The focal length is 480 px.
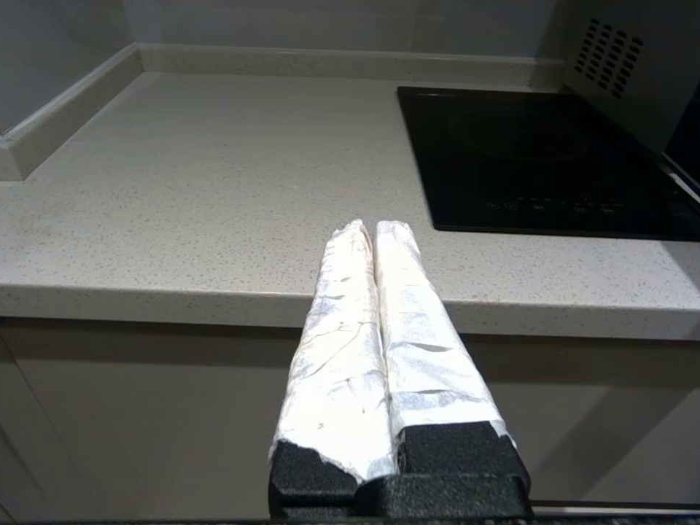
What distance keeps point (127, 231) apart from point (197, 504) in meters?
0.452

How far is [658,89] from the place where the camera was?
606 mm

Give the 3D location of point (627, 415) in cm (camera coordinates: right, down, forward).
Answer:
(31.6, 17.5, 55.4)

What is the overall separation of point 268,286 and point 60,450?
16.98 inches

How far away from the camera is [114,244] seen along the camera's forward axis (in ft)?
1.431

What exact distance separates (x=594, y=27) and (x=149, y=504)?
39.27 inches

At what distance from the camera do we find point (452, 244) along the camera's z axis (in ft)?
1.551

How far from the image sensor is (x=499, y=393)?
528 millimetres

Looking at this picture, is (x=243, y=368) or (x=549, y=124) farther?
(x=549, y=124)

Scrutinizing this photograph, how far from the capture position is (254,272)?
1.375 ft

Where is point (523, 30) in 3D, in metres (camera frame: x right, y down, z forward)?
(0.303, -0.405, 0.848)

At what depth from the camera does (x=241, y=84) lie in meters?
0.815

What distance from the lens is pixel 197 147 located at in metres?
0.606

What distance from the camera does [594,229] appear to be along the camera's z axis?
501 millimetres

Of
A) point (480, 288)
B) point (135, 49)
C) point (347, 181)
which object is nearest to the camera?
point (480, 288)

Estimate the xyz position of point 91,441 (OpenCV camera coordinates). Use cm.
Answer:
(-32.9, 22.8, 57.9)

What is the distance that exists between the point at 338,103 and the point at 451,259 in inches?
16.15

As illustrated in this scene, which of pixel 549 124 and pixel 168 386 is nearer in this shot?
pixel 168 386

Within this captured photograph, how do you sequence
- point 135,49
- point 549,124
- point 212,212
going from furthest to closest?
1. point 135,49
2. point 549,124
3. point 212,212

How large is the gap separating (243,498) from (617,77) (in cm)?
80.1

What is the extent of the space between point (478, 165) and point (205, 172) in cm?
33.4

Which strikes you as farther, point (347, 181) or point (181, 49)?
point (181, 49)

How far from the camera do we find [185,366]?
0.481 metres
